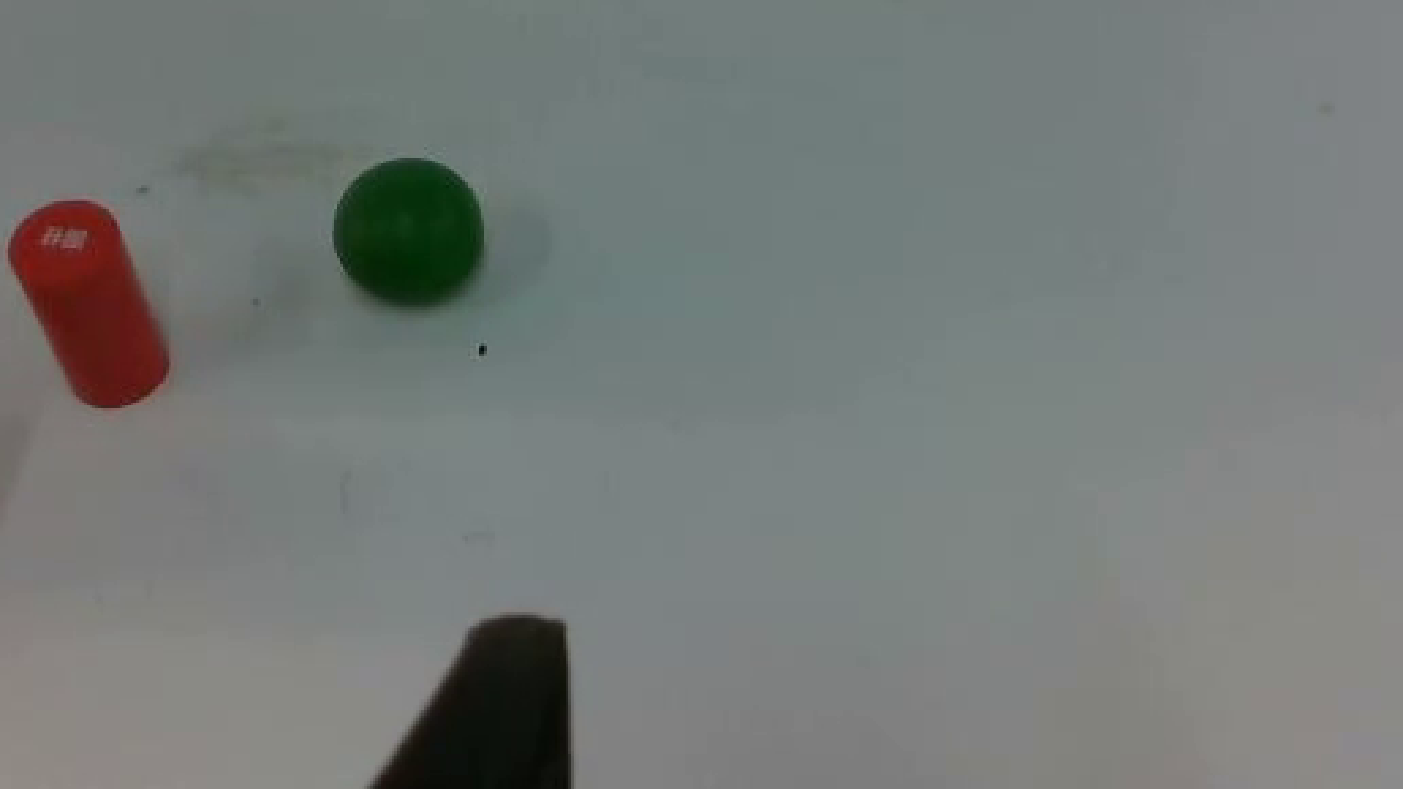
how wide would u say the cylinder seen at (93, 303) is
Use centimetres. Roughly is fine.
3 centimetres
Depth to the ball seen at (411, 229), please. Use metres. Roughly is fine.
0.47 metres
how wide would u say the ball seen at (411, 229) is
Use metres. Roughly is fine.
0.04 metres
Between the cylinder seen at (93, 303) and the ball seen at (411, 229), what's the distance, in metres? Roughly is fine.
0.09 metres
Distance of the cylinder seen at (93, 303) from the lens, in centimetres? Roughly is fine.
44 centimetres
